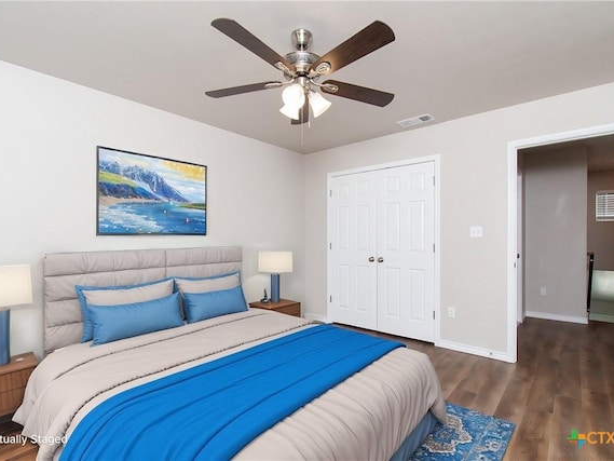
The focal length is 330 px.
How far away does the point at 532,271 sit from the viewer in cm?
504

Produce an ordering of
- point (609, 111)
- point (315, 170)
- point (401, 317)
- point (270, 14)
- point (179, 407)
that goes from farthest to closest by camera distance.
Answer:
point (315, 170), point (401, 317), point (609, 111), point (270, 14), point (179, 407)

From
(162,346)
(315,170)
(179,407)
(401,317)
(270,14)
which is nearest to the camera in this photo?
(179,407)

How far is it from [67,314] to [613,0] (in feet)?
13.3

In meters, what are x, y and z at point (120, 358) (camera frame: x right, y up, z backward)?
(-1.14, -0.79, -2.04)

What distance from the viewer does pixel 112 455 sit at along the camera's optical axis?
1.28 metres

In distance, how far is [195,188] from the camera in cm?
359

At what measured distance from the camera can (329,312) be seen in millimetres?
4736

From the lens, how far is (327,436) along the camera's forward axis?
1.31m

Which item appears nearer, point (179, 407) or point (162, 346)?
point (179, 407)

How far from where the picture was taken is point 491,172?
3.34 meters

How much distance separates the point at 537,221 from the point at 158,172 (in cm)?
535

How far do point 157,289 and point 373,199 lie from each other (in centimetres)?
275

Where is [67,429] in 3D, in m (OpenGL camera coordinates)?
(-1.10, -0.91, -1.54)

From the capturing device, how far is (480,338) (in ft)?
11.2

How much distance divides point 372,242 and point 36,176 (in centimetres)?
345

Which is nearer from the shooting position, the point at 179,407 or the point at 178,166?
the point at 179,407

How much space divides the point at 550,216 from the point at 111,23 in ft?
18.8

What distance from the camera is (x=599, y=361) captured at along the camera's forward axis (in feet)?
10.4

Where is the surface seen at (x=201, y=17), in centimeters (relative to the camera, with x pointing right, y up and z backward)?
(-61, 123, -192)

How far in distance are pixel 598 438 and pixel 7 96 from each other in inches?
181

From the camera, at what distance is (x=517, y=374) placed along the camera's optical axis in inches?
116

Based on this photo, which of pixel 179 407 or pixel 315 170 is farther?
pixel 315 170
